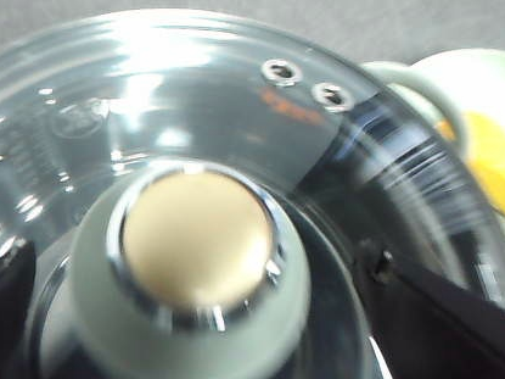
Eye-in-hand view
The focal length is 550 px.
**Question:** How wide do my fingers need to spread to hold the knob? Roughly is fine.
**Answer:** The knob: about 4 centimetres.

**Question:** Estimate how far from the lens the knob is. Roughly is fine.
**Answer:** Close to 14 centimetres.

